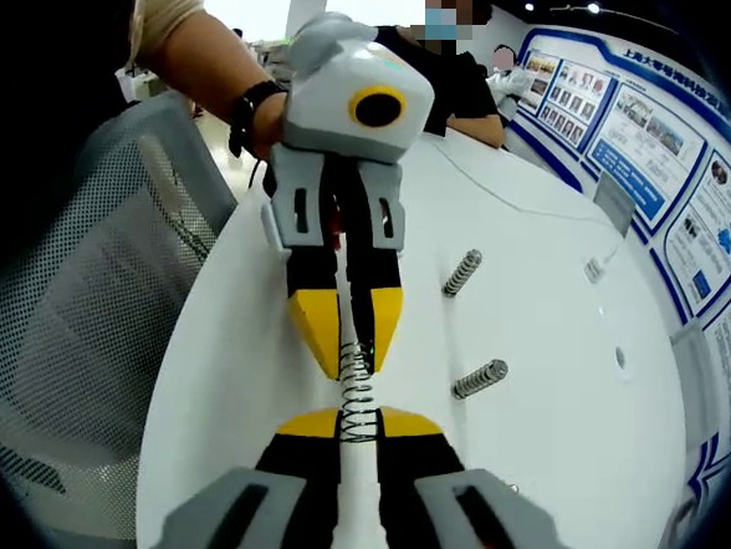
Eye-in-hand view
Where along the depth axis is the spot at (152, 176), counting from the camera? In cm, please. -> 18.5 centimeters
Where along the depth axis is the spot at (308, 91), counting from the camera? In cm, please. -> 10.2 centimeters
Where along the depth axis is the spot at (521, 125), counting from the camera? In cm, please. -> 286.9 centimeters
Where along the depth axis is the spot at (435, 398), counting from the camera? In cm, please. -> 18.5 centimeters
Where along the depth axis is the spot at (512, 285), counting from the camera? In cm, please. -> 28.7 centimeters
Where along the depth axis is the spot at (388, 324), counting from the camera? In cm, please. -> 13.6 centimeters
